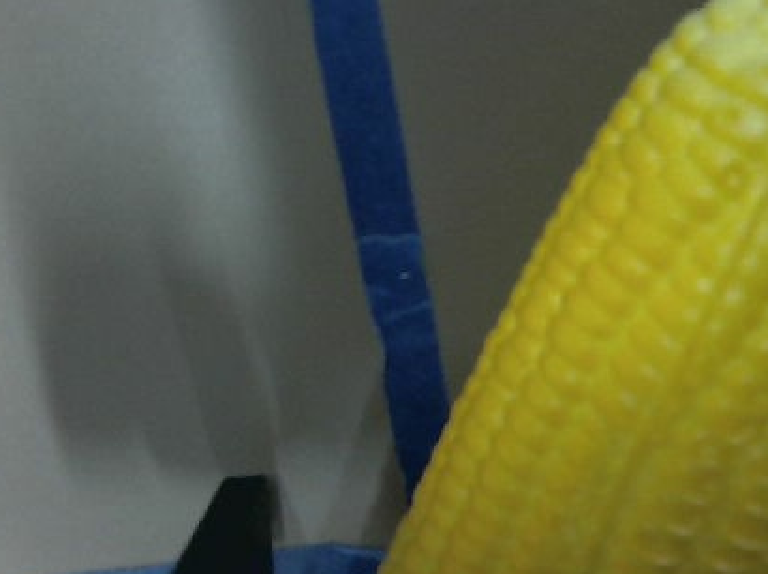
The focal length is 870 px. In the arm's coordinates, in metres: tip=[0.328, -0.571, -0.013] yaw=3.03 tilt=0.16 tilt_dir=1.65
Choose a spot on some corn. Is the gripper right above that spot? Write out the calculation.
Corn: at (671, 400)
Spot straight below the gripper: (528, 491)
Gap right in the picture ~ 0.012 m
Gap up in the picture ~ 0.047 m
Picture right, in the arm's axes = (cos(yaw), sin(yaw)) = (cos(3.03), sin(3.03)) = (-0.994, 0.111)
Picture up, in the arm's axes = (-sin(yaw), cos(yaw)) = (-0.111, -0.994)
Move = gap right * picture right + gap up * picture up = 0.012 * (-0.994, 0.111) + 0.047 * (-0.111, -0.994) = (-0.017, -0.045) m
Goal = tip + move = (0.328, -0.571) + (-0.017, -0.045) = (0.311, -0.616) m
Distance to move = sqrt((-0.017)**2 + (-0.045)**2) = 0.048 m
Lined up (within 0.02 m)? 0.048 >= 0.02, so no
